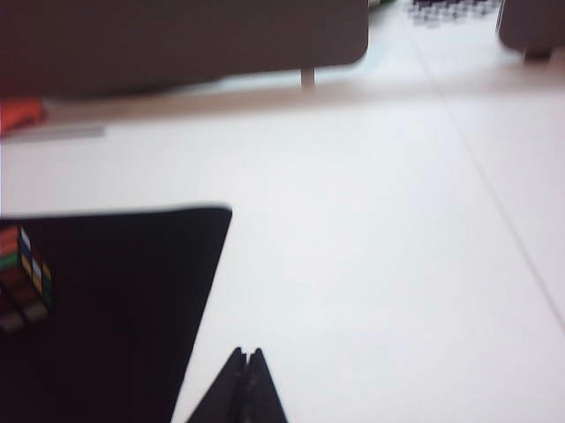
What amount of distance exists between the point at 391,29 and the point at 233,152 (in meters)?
0.593

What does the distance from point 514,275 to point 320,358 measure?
17.1 centimetres

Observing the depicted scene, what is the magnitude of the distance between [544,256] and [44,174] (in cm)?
59.6

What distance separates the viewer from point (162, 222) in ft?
1.403

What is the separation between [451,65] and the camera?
704mm

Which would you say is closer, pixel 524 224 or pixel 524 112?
pixel 524 224

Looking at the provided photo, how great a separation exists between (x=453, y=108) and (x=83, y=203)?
505 millimetres

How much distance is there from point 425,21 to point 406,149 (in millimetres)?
590

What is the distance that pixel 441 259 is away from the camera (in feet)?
1.135

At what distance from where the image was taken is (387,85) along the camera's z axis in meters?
0.670

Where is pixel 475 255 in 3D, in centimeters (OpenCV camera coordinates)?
(16.1, 3.9, 34.6)

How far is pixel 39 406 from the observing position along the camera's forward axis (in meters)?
0.274

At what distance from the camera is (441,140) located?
507 mm

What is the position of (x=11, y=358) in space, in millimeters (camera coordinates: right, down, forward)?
(-213, 114, 309)

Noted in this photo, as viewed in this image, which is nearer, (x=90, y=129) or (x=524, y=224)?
(x=524, y=224)

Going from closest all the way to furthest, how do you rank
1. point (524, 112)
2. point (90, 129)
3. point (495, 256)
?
point (495, 256)
point (524, 112)
point (90, 129)

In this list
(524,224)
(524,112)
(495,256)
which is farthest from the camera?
(524,112)

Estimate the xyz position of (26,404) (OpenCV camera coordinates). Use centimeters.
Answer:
(-18.0, 13.4, 27.7)

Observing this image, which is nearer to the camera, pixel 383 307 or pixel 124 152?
pixel 383 307

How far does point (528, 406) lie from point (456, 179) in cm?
25.0

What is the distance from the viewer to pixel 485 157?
18.28 inches

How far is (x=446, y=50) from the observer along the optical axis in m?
0.771

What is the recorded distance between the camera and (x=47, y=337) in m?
0.321
